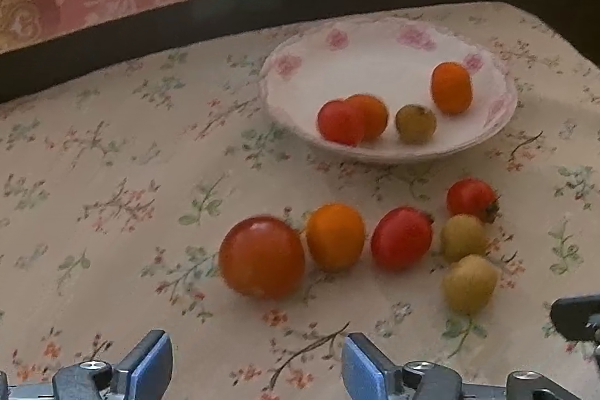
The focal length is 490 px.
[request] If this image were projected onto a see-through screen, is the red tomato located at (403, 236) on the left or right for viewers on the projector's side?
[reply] right
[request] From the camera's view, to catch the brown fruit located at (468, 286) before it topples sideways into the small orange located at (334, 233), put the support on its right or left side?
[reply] left
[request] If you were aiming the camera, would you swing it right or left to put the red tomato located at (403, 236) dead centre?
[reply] right
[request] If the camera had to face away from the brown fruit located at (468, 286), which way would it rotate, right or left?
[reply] left
